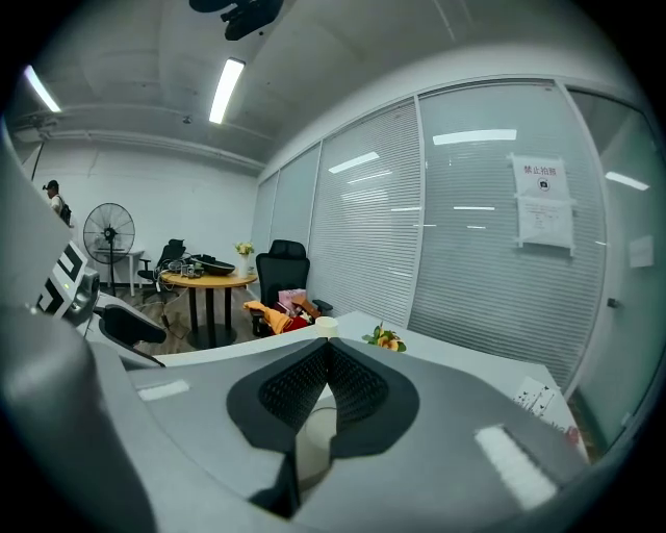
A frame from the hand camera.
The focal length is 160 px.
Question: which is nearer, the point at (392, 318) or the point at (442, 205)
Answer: point at (442, 205)

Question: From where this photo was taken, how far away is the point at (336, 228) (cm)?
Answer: 130.8

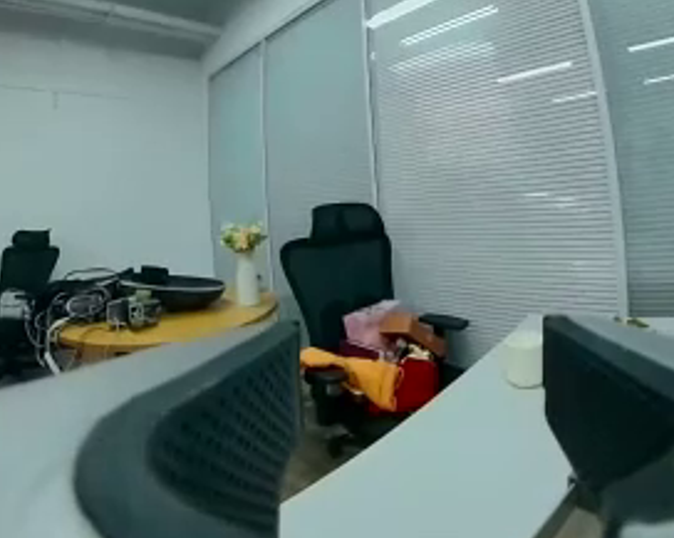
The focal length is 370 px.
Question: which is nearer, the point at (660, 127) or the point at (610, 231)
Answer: point at (660, 127)

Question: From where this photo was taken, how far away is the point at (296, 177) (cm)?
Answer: 222.2

